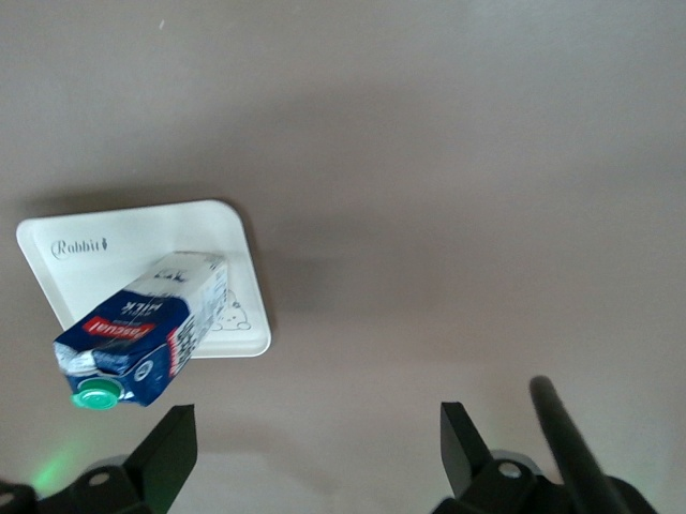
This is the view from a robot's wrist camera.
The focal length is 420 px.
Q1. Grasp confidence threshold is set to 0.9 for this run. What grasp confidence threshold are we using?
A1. 0.9

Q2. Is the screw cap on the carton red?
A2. No, it's green.

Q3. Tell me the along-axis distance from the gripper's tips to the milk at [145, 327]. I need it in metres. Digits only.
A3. 0.197

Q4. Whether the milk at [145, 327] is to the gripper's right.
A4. no

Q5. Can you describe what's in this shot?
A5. A blue and white milk carton lies across a white tray on a plain greyish surface, with black gripper jaws at the bottom edge.

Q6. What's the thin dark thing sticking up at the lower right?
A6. It's a black, rod-like piece with a rounded tip, next to the gripper jaw.

